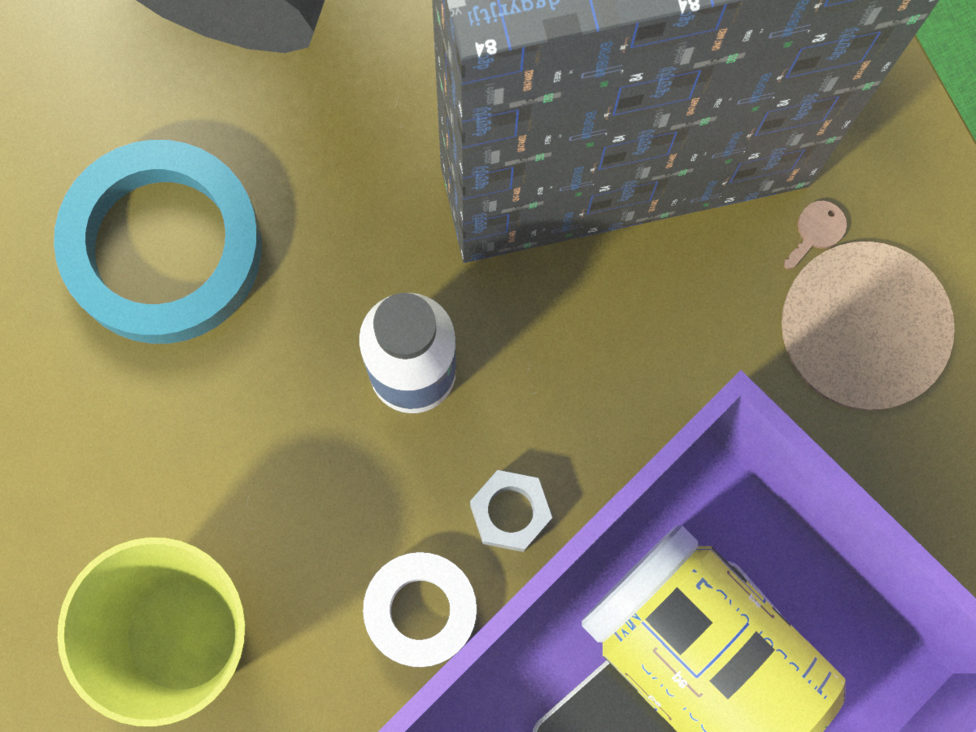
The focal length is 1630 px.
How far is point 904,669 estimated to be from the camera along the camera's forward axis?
86.9 centimetres

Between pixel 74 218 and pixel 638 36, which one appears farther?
pixel 74 218

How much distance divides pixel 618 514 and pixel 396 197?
25.1 centimetres

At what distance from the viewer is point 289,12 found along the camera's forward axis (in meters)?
0.734

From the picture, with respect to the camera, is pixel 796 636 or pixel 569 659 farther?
pixel 569 659

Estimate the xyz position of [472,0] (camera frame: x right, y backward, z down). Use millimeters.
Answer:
(-6, -612, -137)

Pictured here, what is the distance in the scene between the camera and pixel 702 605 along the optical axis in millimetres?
796

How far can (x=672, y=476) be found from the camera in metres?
0.886

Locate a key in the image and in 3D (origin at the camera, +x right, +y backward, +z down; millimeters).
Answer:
(817, 229), at (184, -912, -76)

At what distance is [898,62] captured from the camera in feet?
3.069

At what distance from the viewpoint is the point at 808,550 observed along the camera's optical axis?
880mm

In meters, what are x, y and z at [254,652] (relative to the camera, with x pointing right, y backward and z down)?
(-0.124, -0.869, 0.153)

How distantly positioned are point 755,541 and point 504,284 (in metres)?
0.197

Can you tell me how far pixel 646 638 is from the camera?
0.797m

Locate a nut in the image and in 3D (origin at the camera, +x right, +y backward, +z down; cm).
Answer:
[522, 487], at (1.8, -86.7, 6.5)

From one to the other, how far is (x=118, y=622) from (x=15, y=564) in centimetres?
7.2

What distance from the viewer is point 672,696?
2.629ft

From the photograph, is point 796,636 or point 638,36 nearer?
point 638,36

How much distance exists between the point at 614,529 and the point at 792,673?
0.436 ft
